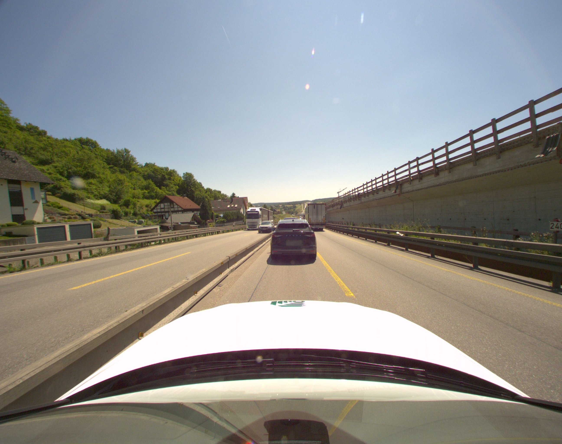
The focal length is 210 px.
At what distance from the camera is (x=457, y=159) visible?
36.6 ft

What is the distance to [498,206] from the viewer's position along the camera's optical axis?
10187mm

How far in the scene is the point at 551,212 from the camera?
319 inches

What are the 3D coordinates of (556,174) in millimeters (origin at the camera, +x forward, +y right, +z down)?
(7675, 9897, -1661)

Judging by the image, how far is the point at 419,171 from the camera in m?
14.2

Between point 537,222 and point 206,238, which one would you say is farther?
point 206,238

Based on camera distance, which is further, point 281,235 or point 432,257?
point 432,257

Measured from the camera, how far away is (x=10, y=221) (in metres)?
26.2

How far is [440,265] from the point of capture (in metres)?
6.81

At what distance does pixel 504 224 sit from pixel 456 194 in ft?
10.6

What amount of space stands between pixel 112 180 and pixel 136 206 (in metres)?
11.2

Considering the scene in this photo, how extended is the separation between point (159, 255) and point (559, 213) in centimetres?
1648

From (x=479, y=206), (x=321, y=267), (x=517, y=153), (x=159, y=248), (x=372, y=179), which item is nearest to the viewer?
(x=321, y=267)

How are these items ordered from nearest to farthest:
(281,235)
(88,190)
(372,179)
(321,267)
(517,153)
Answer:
(321,267) → (281,235) → (517,153) → (372,179) → (88,190)

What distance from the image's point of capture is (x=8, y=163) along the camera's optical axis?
91.5 feet

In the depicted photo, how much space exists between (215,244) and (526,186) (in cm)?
1632

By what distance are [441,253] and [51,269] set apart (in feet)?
50.1

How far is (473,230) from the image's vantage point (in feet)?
32.7

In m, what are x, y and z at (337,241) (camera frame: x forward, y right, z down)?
(15.24, 3.81, 1.46)

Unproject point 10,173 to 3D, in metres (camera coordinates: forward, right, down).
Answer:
(26.56, -34.64, -5.93)

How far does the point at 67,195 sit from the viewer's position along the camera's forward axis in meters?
46.6

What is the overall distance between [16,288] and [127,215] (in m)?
52.6
